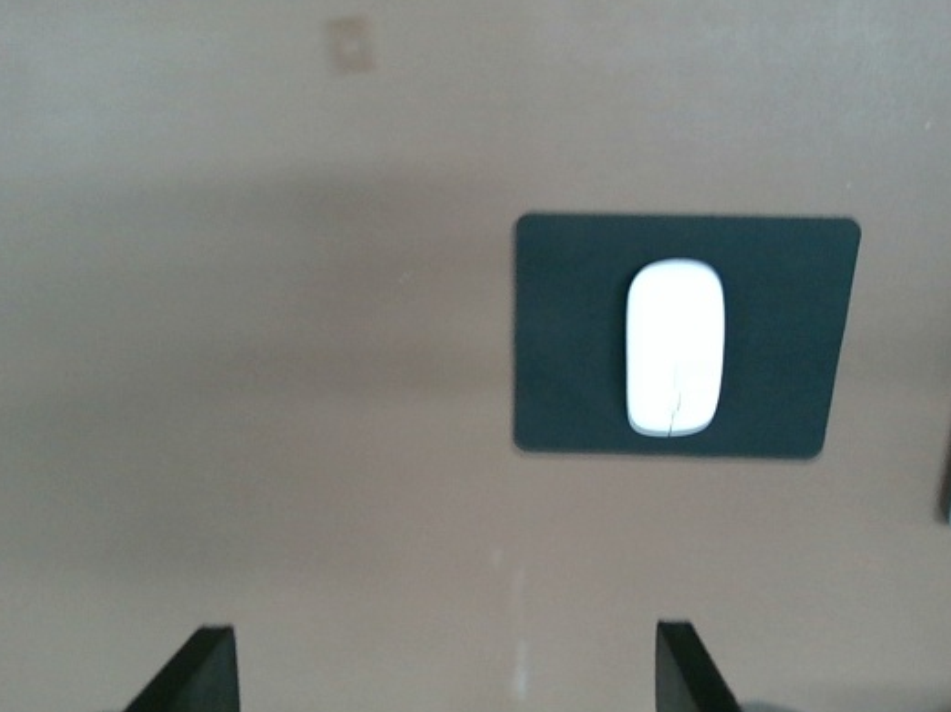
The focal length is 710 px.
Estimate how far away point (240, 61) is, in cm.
40.2
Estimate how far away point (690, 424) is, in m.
0.46
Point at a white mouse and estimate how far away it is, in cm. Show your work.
Location: (678, 294)
Opposite edges: (675, 260), (675, 435)
Size in the image = 435 - 260 = 175 px
True size ≈ 11.5 cm
Depth = focal length · true size / size in the image = 710 · 11.5 / 175 = 46.7 cm
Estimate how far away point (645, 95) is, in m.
0.40
